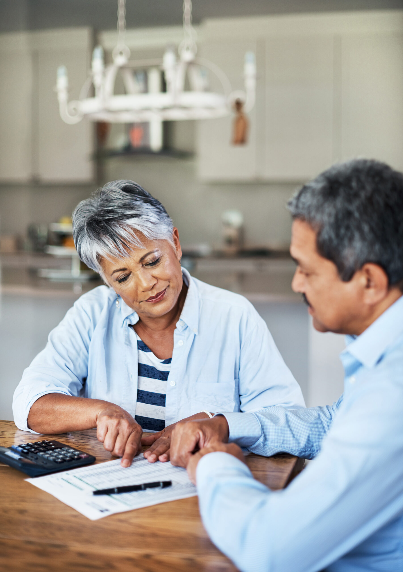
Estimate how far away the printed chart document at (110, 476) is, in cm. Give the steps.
Edge pixels: (27, 479), (196, 494)
Physical size across the view ≈ 31.6 cm
Size in the image = √((196 − 27)² + (494 − 479)²) = 170 px
Focal length ≈ 550 px
Distance from the camera = focal length × physical size ÷ size in the image = 550 × 31.6 ÷ 170 = 102.2 cm
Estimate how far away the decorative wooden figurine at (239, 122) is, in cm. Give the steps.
Edge pixels: (239, 99), (237, 145)
Physical size across the view ≈ 32.9 cm
Size in the image = √((239 − 237)² + (145 − 99)²) = 46 px
Distance from the camera = focal length × physical size ÷ size in the image = 550 × 32.9 ÷ 46 = 393.4 cm
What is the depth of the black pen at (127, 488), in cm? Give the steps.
Edge pixels: (92, 493), (171, 483)
Physical size across the view ≈ 14.4 cm
Size in the image = √((171 − 92)² + (493 − 483)²) = 80 px
Distance from the camera = focal length × physical size ÷ size in the image = 550 × 14.4 ÷ 80 = 99.0 cm
